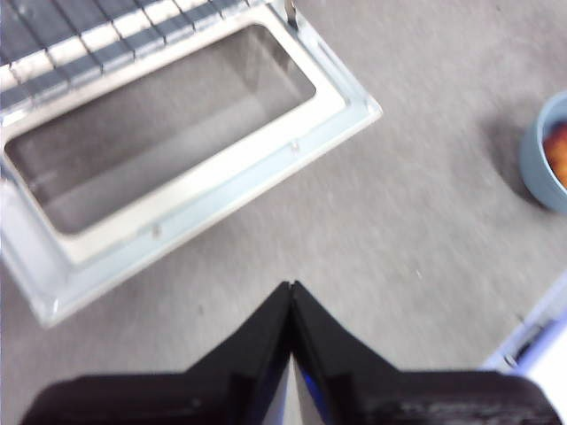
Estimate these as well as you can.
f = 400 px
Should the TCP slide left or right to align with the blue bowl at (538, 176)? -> Confirmed: right.
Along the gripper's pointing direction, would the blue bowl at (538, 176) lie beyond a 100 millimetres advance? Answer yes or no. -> Yes.
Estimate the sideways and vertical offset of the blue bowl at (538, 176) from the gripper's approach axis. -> Go 217 millimetres to the right and 24 millimetres down.
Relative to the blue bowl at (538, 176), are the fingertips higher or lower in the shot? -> The fingertips are lower in the shot.
